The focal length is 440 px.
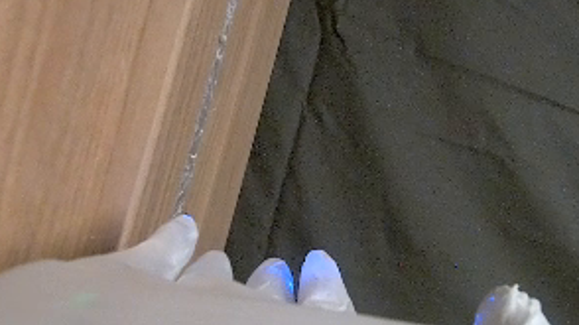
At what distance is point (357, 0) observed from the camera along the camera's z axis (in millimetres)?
595

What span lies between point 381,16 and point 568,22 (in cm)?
25.6

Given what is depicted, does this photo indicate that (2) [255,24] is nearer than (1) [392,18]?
Yes

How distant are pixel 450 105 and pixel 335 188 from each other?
182 mm

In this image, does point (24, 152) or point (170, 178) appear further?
point (170, 178)

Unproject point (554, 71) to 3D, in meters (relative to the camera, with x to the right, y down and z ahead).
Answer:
(0.354, -0.108, 0.596)

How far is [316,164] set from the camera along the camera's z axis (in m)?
0.558

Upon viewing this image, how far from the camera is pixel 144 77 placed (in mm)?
196

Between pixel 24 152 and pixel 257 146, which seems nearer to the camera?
pixel 24 152

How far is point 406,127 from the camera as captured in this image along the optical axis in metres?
0.571

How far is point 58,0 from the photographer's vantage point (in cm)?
12.8

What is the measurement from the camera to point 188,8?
0.230 meters

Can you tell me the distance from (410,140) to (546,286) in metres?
0.248

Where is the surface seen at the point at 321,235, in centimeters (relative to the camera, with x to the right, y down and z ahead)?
(4.2, 8.7, 54.2)

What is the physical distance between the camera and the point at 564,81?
0.595 meters

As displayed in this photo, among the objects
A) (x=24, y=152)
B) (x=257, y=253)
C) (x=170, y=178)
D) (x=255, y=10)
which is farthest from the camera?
(x=257, y=253)

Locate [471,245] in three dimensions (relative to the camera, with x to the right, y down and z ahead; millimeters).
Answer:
(235, 100, 550)

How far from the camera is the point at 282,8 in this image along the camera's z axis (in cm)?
53.3

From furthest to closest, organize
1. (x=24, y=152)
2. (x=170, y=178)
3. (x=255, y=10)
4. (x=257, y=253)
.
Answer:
1. (x=257, y=253)
2. (x=255, y=10)
3. (x=170, y=178)
4. (x=24, y=152)

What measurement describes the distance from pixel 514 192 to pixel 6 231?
0.580m

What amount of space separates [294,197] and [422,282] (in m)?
0.190

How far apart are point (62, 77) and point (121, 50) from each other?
0.038 metres

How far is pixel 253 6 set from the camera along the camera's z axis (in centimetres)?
37.6
